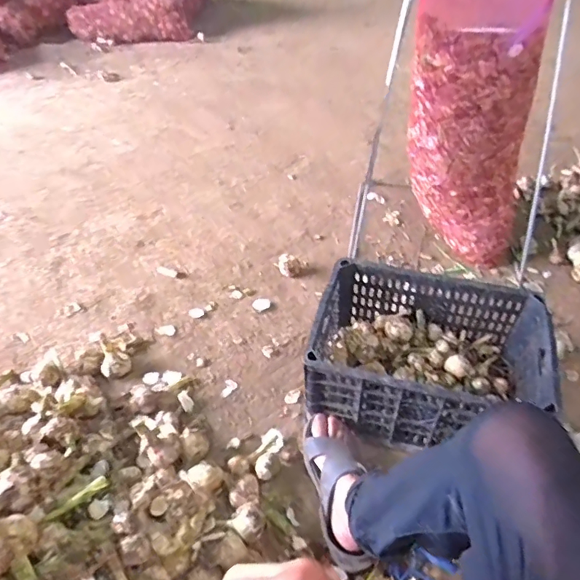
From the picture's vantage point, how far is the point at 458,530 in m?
0.490

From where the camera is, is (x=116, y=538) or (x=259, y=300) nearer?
(x=116, y=538)

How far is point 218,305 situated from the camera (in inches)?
47.95

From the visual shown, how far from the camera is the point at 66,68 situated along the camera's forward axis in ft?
8.129

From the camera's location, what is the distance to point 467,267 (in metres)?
1.291

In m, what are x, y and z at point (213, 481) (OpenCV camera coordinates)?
(-0.132, 0.337, 0.827)

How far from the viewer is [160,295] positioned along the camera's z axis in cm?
125.7

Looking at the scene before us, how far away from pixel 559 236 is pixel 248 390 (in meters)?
1.085

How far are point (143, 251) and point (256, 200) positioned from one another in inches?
15.78

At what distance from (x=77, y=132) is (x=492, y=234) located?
65.07 inches

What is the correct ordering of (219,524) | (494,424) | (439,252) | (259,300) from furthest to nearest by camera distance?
(439,252), (259,300), (219,524), (494,424)

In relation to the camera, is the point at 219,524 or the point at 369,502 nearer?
the point at 369,502

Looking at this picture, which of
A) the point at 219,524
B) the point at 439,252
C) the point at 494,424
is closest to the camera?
the point at 494,424

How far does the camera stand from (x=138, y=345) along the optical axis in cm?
112.2

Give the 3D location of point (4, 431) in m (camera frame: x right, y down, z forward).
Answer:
(-0.530, 0.265, 0.910)

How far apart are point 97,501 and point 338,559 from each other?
0.411m

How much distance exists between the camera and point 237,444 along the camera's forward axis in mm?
933

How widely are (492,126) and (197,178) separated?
0.997 metres

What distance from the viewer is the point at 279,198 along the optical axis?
1575 mm

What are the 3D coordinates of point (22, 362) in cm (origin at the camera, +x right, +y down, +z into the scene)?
(-60.8, 16.7, 111.9)

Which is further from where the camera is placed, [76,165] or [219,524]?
[76,165]

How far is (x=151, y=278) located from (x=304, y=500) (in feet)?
2.407

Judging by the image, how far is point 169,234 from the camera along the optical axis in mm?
1443
